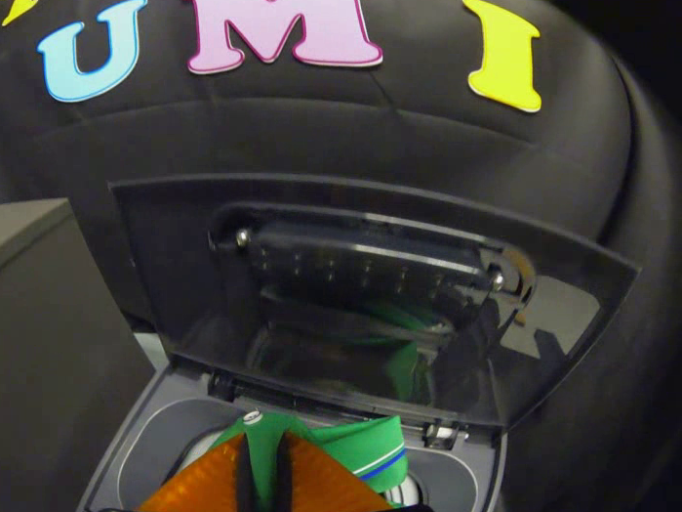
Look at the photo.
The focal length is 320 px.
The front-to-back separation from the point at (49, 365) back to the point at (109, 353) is 0.083 m.
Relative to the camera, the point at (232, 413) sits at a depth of 0.246 m.
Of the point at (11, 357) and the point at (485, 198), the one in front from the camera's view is the point at (11, 357).
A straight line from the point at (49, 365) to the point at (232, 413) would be 0.176 m long.
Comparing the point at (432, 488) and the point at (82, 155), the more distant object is the point at (82, 155).
